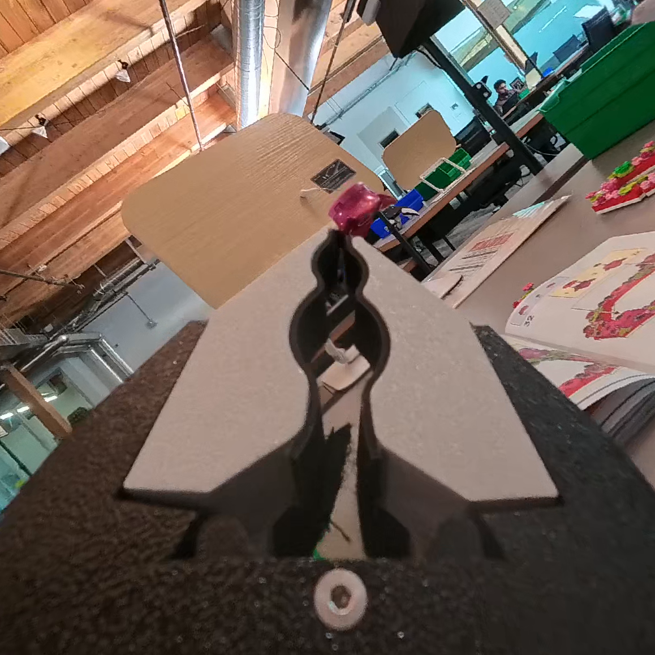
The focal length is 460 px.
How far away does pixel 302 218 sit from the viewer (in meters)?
0.630

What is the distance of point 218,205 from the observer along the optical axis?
0.609 meters

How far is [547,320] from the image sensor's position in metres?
0.315

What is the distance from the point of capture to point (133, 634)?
51 millimetres

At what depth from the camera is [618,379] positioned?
8.03 inches

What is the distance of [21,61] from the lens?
3.065 meters

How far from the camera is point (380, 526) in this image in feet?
0.870

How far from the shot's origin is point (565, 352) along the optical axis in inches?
10.51

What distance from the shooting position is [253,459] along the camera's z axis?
0.071 meters
